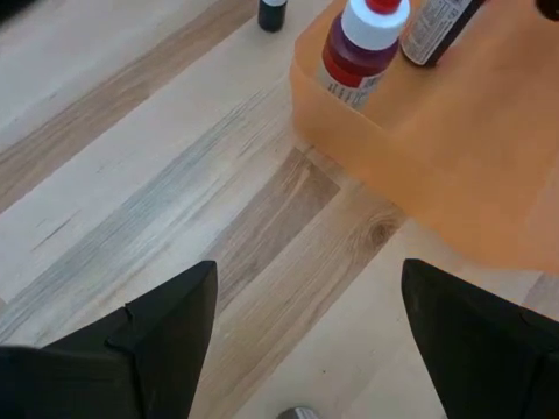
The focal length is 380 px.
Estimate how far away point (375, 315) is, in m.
0.23
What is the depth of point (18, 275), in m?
0.21
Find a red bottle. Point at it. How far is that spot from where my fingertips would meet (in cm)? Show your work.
Where the fingertips would meet: at (313, 279), depth ≈ 11.0 cm
Red bottle: at (360, 50), depth ≈ 17.4 cm
Forward = object depth − fingertip depth = 17.4 − 11.0 = 6.4 cm
Right of the fingertips ≈ 2.8 cm
Down from the fingertips ≈ -9.5 cm
Distance = √(forward² + right² + down²) = √(6.4² + 2.8² + (-9.5)²) = 11.8 cm
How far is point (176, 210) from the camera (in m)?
0.23
